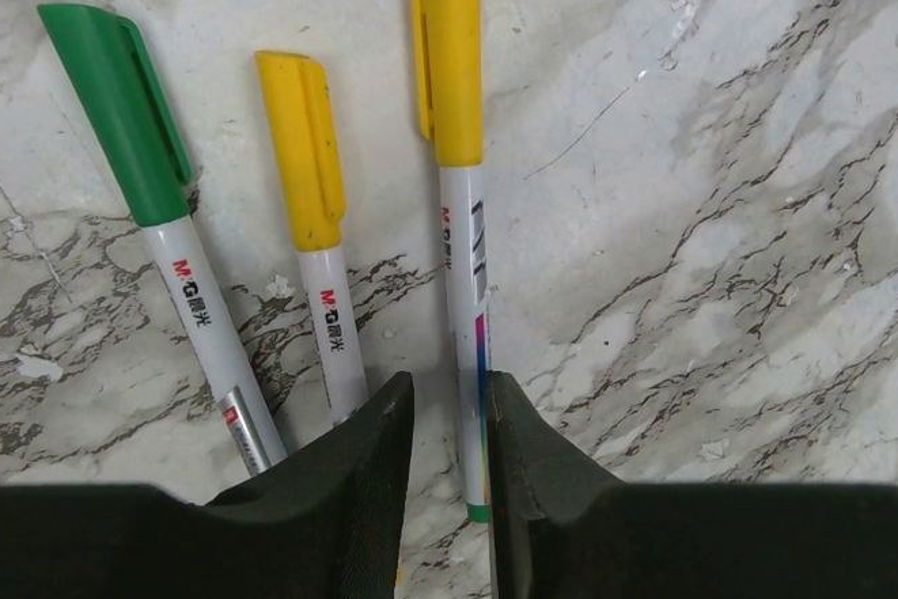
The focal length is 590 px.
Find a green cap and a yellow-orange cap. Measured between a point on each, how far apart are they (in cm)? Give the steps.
Green cap: pixel (94, 37), depth: about 10.7 cm
Yellow-orange cap: pixel (294, 86), depth: about 11.8 cm
Difference in the image plane: about 3.4 cm
Depth difference = 11.8 - 10.7 = 1.1 cm
Straight-line distance = sqrt(difference in the image plane^2 + depth difference^2) = sqrt(3.4^2 + 1.1^2) = 3.6 cm
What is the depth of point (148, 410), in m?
0.141
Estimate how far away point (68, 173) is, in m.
0.121
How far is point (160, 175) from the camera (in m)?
0.118
